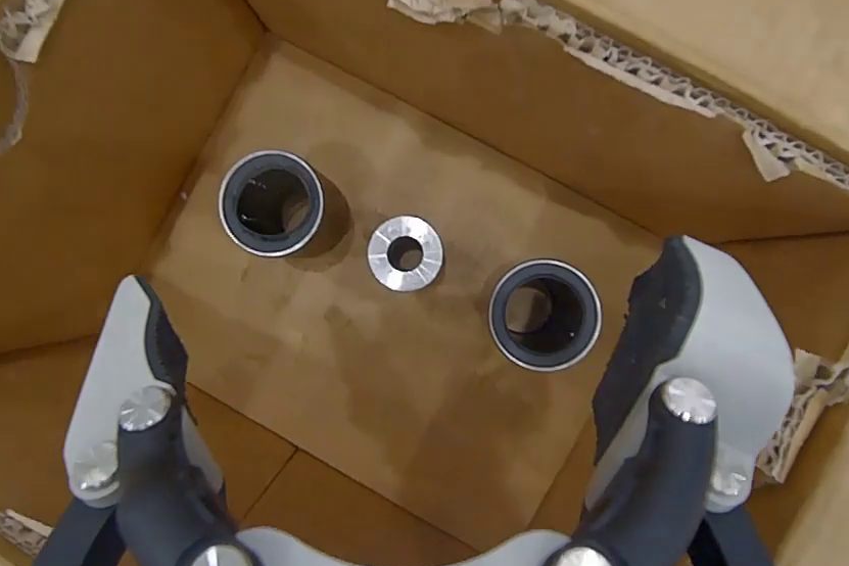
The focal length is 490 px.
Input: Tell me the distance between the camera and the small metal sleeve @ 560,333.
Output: 0.241 meters
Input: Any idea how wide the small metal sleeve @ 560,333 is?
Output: 0.052 meters
